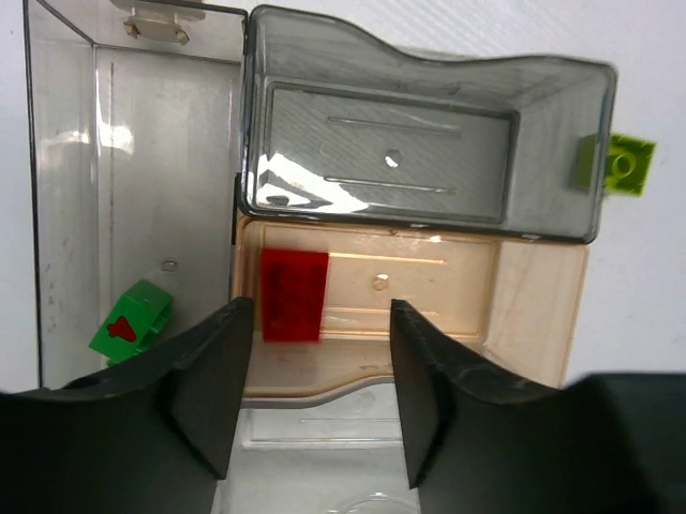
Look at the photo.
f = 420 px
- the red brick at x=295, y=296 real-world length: 4.8 cm
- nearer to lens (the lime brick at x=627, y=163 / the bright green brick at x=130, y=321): The bright green brick
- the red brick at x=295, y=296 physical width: 3.3 cm
